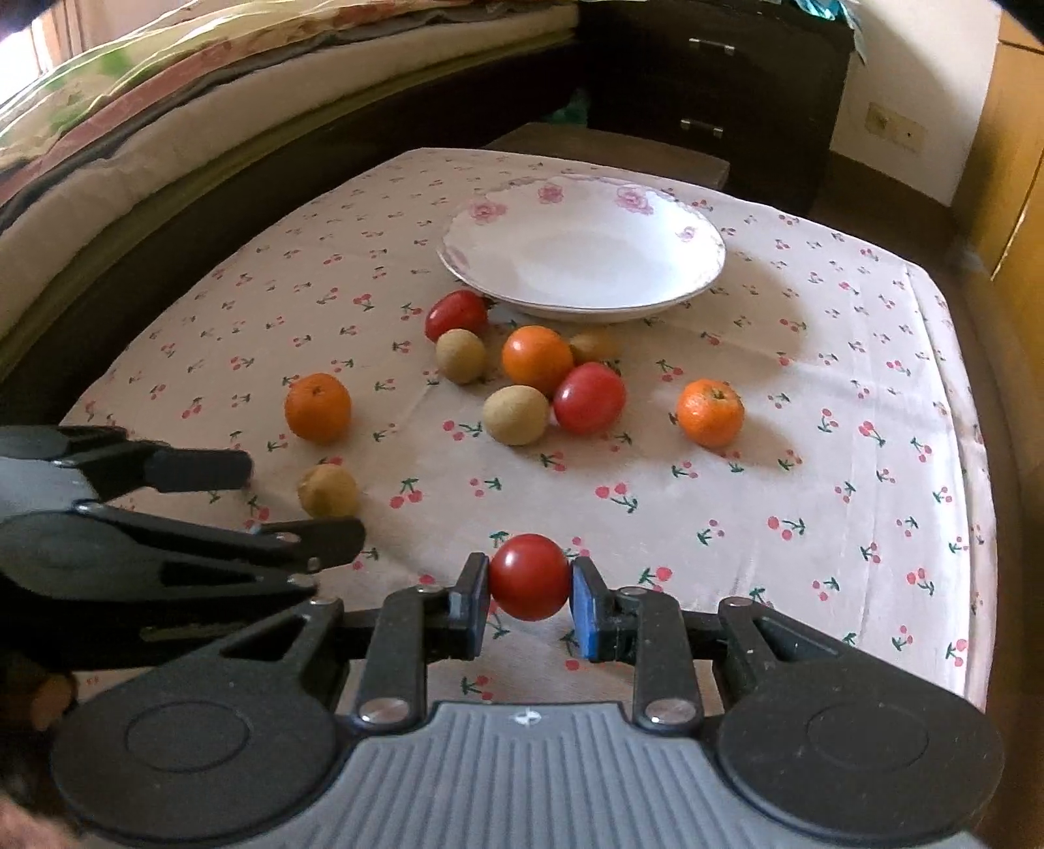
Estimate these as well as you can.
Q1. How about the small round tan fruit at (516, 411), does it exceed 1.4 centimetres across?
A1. yes

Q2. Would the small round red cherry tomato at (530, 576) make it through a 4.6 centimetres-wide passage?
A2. yes

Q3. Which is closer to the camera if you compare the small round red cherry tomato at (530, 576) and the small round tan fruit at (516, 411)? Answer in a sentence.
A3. Of the small round red cherry tomato at (530, 576) and the small round tan fruit at (516, 411), the shallower in depth is the small round red cherry tomato.

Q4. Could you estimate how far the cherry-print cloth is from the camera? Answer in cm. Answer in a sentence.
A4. From where the picture was taken, the cherry-print cloth is about 19.9 centimetres away.

